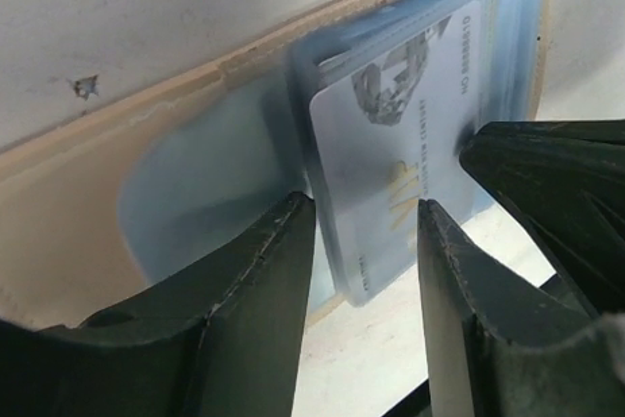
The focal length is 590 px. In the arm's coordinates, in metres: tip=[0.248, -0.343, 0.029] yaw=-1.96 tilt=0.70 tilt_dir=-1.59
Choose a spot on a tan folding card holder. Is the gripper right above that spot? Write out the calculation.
Tan folding card holder: pixel (18, 212)
Spot straight below the gripper: (342, 189)
Offset right in the picture ~ -0.069 m
Offset up in the picture ~ 0.024 m, ignoring height (the point only appears below the landing spot because of the viewpoint)
Picture right, in the arm's axes = (cos(yaw), sin(yaw)) = (cos(-1.96), sin(-1.96)) = (-0.379, -0.925)
Picture up, in the arm's axes = (-sin(yaw), cos(yaw)) = (0.925, -0.379)
Move = offset right * picture right + offset up * picture up = -0.069 * (-0.379, -0.925) + 0.024 * (0.925, -0.379) = (0.048, 0.055) m
Target = tip + move = (0.248, -0.343) + (0.048, 0.055) = (0.296, -0.288) m
Length of the move = sqrt(0.048**2 + 0.055**2) = 0.073 m
Lined up (within 0.02 m)? 0.073 >= 0.02, so no
